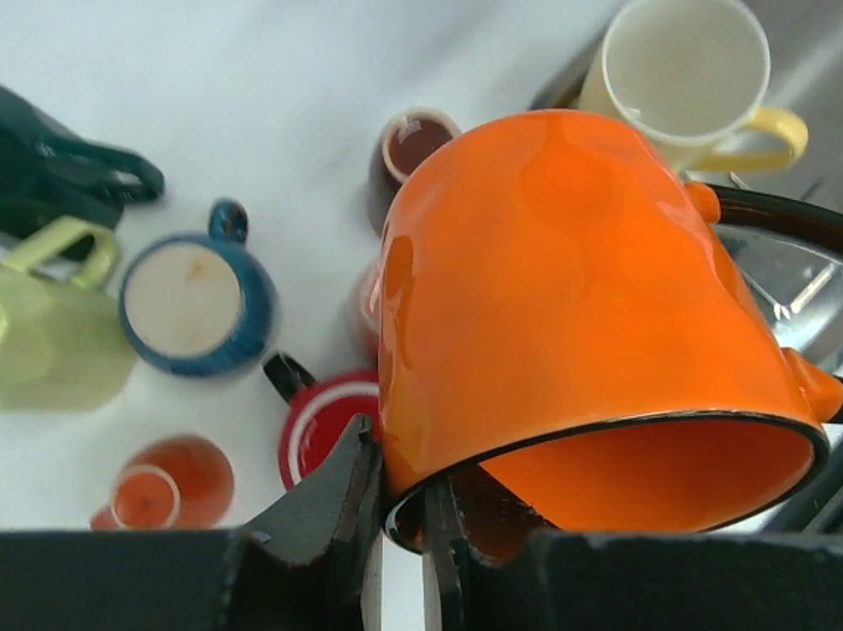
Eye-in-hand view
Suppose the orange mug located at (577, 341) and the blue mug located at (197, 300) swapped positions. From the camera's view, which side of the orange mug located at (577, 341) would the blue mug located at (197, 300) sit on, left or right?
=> Right
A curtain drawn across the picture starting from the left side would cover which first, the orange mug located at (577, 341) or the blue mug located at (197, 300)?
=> The blue mug
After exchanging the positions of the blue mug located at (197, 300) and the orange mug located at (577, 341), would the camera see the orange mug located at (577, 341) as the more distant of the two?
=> Yes
